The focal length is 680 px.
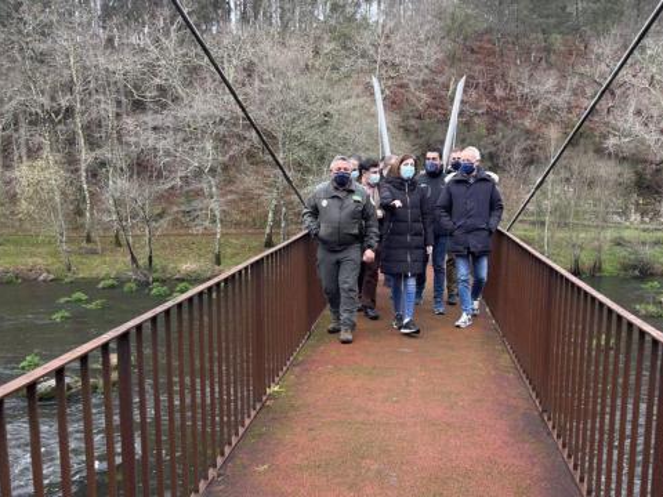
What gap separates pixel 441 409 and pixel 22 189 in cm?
2797

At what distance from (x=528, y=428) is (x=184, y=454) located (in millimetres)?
2024

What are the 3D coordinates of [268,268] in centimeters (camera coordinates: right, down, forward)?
(-42, 14, 462)

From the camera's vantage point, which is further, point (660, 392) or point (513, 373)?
point (513, 373)

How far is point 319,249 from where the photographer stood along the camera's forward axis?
569cm

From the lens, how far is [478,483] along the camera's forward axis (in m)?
3.26

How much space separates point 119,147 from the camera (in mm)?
30147

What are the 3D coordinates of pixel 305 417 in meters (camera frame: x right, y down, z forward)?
(-0.16, 1.05, 4.20)

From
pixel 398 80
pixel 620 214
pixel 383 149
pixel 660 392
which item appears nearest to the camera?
pixel 660 392

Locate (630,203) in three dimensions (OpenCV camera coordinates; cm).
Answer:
(1465, -220, 3232)

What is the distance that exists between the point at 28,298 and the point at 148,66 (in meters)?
12.2

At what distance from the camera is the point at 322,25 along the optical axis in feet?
118

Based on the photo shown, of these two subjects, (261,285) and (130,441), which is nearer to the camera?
(130,441)

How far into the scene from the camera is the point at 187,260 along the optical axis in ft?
93.7

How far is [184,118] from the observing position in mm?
27126

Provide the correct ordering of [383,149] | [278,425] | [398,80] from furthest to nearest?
[398,80] → [383,149] → [278,425]

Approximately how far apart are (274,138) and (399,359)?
77.7ft

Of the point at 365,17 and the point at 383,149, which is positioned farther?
the point at 365,17

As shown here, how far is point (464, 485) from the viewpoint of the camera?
3253 mm

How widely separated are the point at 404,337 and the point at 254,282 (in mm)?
2281

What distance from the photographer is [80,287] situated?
2557 cm

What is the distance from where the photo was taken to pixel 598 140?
119 ft

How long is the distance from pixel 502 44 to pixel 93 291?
1247 inches
